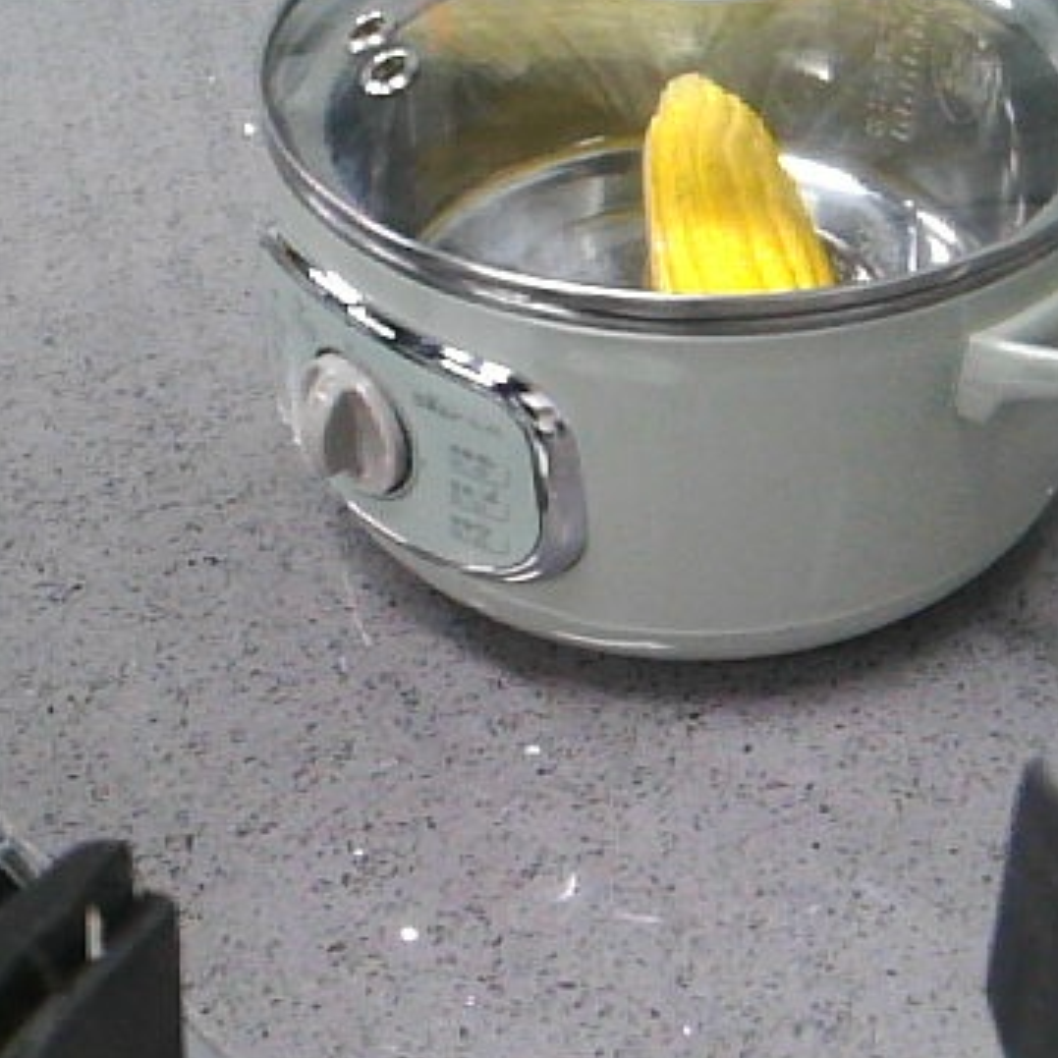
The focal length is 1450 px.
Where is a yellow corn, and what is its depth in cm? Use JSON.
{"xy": [729, 225], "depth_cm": 41.2}
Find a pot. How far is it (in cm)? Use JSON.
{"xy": [632, 470], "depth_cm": 34.4}
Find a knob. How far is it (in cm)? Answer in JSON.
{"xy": [352, 437], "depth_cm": 37.4}
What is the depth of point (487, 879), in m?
0.378
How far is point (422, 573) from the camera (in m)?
0.409
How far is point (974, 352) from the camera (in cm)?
33.3
